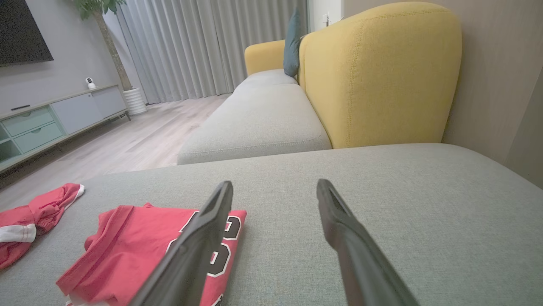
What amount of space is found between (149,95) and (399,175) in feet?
14.770

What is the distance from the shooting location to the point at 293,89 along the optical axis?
135.6 centimetres

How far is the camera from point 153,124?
8.313ft

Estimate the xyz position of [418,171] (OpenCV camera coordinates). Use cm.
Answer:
(27.6, 0.2, 38.7)

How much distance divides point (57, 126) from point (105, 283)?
2.574 metres

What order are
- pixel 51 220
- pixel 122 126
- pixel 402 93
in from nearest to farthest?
1. pixel 51 220
2. pixel 402 93
3. pixel 122 126

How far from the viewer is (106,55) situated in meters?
2.955

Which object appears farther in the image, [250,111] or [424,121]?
[250,111]

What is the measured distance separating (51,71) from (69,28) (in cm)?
68.2

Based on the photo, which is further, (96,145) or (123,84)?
(123,84)

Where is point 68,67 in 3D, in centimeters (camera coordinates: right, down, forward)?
(-244.3, -123.0, 238.7)

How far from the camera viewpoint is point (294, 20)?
1.658m

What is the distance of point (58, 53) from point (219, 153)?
9.993ft

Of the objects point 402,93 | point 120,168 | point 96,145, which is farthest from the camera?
point 96,145

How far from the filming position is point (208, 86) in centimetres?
373.1

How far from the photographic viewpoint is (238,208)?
35.3 cm

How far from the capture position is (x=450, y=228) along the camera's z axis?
0.270 meters

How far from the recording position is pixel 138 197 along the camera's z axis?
43.1cm

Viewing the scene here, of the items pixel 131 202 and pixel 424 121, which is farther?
pixel 424 121

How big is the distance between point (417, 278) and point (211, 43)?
158.35 inches

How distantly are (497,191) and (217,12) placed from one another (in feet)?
13.012

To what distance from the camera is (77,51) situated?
250.4 centimetres

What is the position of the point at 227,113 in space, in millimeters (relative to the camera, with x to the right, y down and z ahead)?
(-209, -265, 982)
